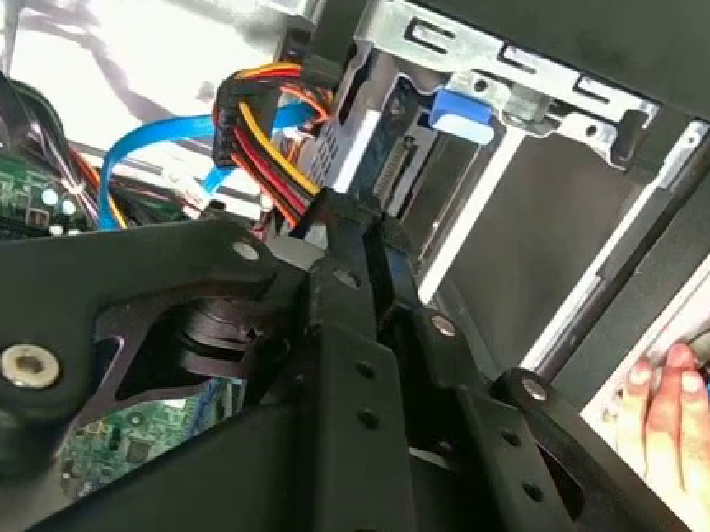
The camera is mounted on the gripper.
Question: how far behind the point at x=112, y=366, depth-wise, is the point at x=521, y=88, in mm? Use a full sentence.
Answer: Subtracting the depth of the point at x=112, y=366 from that of the point at x=521, y=88 gives 86 mm.

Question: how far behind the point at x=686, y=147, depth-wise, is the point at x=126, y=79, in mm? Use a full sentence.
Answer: Subtracting the depth of the point at x=686, y=147 from that of the point at x=126, y=79 gives 133 mm.

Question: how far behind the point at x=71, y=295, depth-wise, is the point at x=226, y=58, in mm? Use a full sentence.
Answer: Subtracting the depth of the point at x=71, y=295 from that of the point at x=226, y=58 gives 236 mm.

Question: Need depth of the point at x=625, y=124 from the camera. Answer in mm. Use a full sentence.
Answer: From the viewpoint of this photo, the point at x=625, y=124 is 183 mm away.

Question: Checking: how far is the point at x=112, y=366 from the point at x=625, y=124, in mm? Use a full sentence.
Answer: Measured point to point, the point at x=112, y=366 and the point at x=625, y=124 are 151 mm apart.

